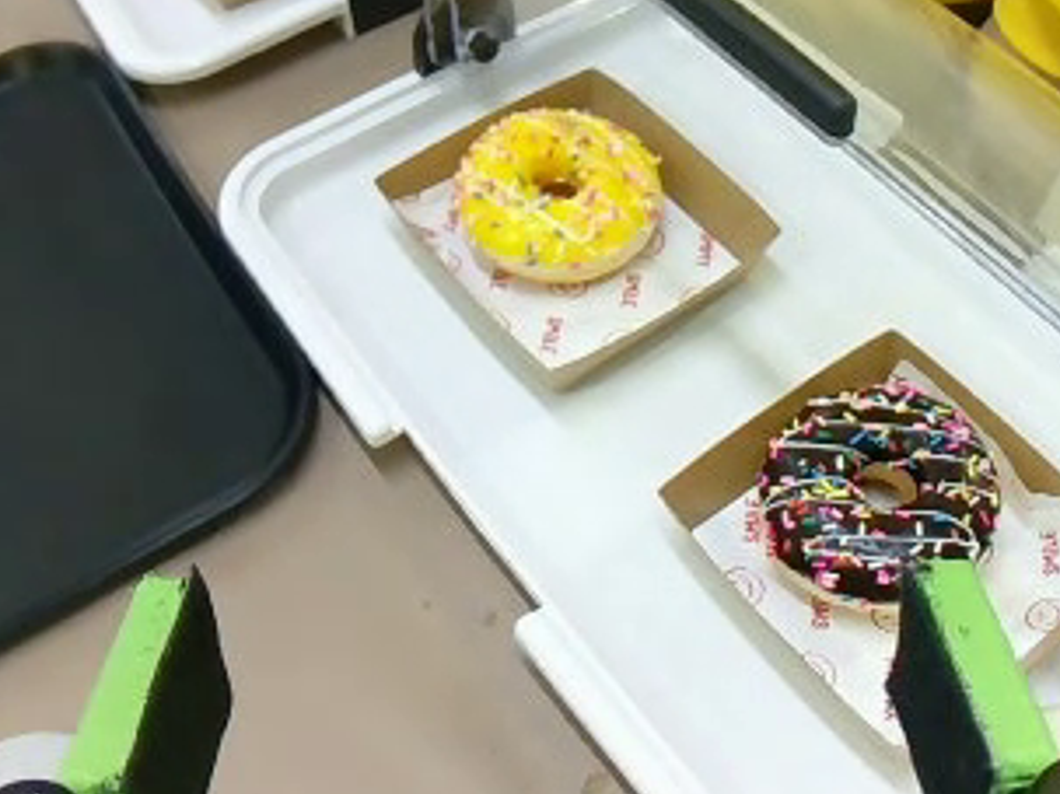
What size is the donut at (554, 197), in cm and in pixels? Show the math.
Actual span ≈ 9.5 cm
Edges: (456, 195), (662, 195)
Span in the image = 662 - 456 = 206 px
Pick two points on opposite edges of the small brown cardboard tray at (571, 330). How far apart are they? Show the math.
Actual span ≈ 13.5 cm
Edges: (455, 294), (691, 144)
Span in the image = sqrt((691 - 455)^2 + (294 - 144)^2) = 280 px
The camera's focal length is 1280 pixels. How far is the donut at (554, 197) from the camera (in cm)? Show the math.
Distance = focal length * actual span / span in the image = 1280 * 9.5 / 206 = 59.0 cm
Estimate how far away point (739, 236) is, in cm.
57.8
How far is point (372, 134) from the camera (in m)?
0.65
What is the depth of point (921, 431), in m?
0.49
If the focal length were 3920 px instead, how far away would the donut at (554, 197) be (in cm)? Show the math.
Distance = focal length * actual span / span in the image = 3920 * 9.5 / 206 = 180.8 cm
